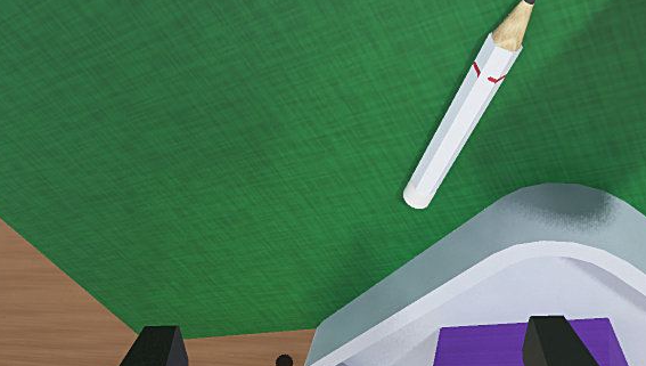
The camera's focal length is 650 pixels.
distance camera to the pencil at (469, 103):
189 millimetres
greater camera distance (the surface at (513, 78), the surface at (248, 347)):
the surface at (248, 347)
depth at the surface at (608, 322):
249 millimetres
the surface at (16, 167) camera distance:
301 millimetres
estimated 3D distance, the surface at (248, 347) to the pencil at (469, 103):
229 millimetres
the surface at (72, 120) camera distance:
265 millimetres
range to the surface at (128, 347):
414 millimetres
